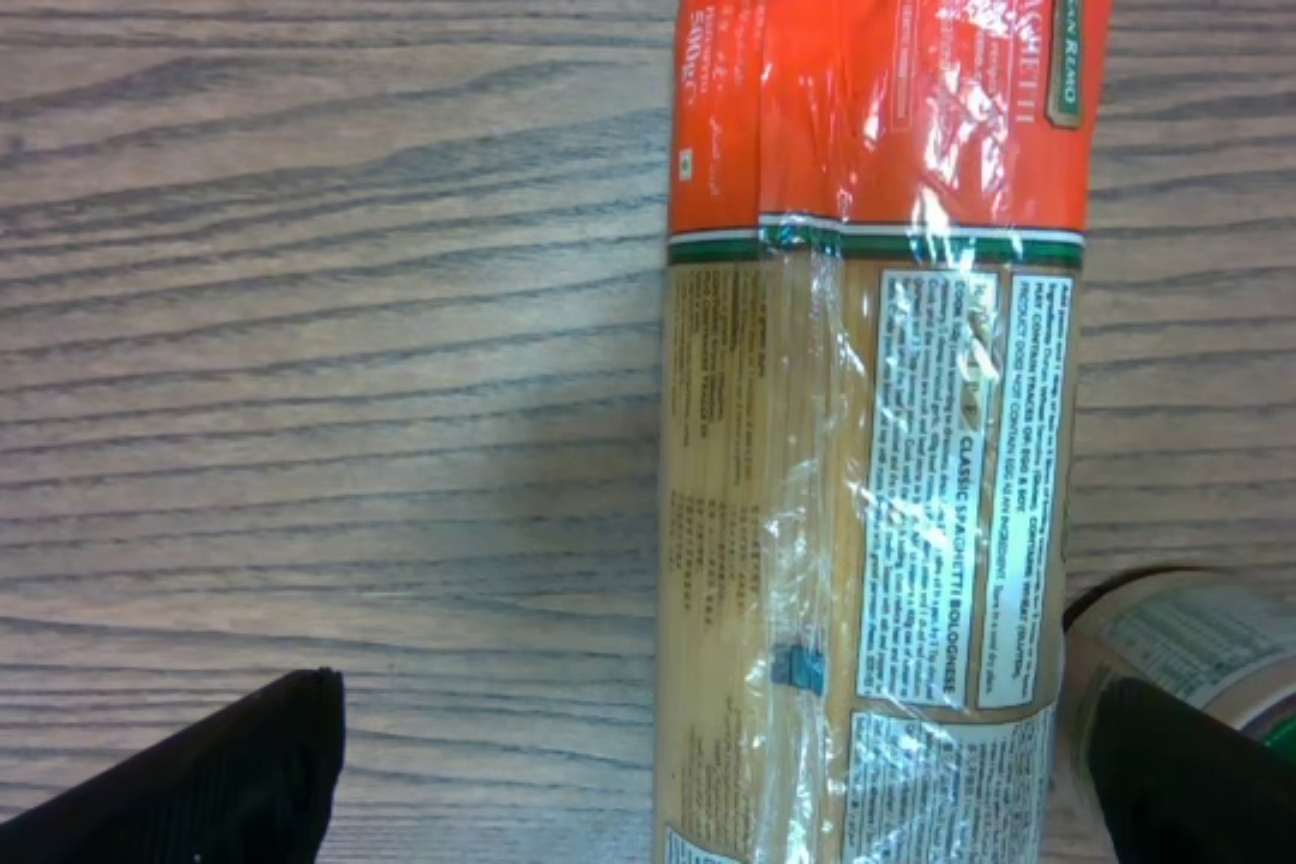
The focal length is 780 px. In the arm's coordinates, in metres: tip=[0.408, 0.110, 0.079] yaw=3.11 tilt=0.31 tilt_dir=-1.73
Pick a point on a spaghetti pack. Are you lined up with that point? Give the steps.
Spaghetti pack: pixel (862, 481)
Where the gripper would land: (712, 577)
Gap right in the picture ≈ 0.025 m
Gap up in the picture ≈ 0.021 m
Picture right, in the arm's axes = (cos(yaw), sin(yaw)) = (cos(3.11), sin(3.11)) = (-1.000, 0.032)
Picture up, in the arm's axes = (-sin(yaw), cos(yaw)) = (-0.032, -1.000)
Move = gap right × picture right + gap up × picture up = 0.025 × (-1.000, 0.032) + 0.021 × (-0.032, -1.000) = (-0.026, -0.020) m
New position = tip + move = (0.408, 0.110) + (-0.026, -0.020) = (0.382, 0.090) m
Distance to move = √((-0.026)² + (-0.020)²) = 0.033 m
Lined up (within 0.02 m)? 0.033 ≥ 0.02, so no
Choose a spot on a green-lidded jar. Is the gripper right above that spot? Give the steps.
Green-lidded jar: pixel (1232, 685)
Where the gripper would land: (712, 577)
Gap right in the picture ≈ 0.088 m
Gap up in the picture ≈ -0.013 m
Picture right, in the arm's axes = (cos(yaw), sin(yaw)) = (cos(3.11), sin(3.11)) = (-1.000, 0.032)
Picture up, in the arm's axes = (-sin(yaw), cos(yaw)) = (-0.032, -1.000)
Move = gap right × picture right + gap up × picture up = 0.088 × (-1.000, 0.032) + (-0.013) × (-0.032, -1.000) = (-0.088, 0.016) m
New position = tip + move = (0.408, 0.110) + (-0.088, 0.016) = (0.320, 0.126) m
Distance to move = √((-0.088)² + 0.016²) = 0.089 m
Lined up (within 0.02 m)? 0.089 ≥ 0.02, so no
